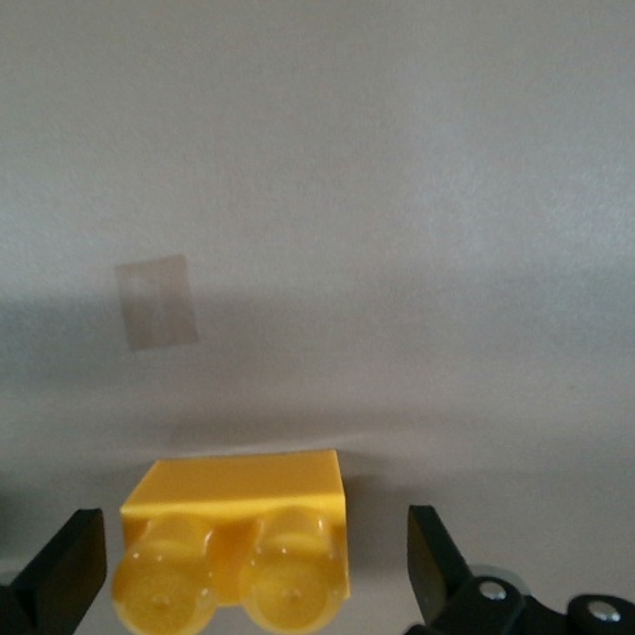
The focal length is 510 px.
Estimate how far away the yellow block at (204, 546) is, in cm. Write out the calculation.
True size ~ 5.7 cm
Endpoints: (127, 550), (346, 540)
Apparent size = sqrt((346 - 127)**2 + (550 - 540)**2) = 219 px
Distance from the camera = focal length * true size / apparent size = 510 * 5.7 / 219 = 13.3 cm
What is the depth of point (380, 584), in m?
0.180
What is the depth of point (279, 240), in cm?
17.0
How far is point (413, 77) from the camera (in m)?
0.165
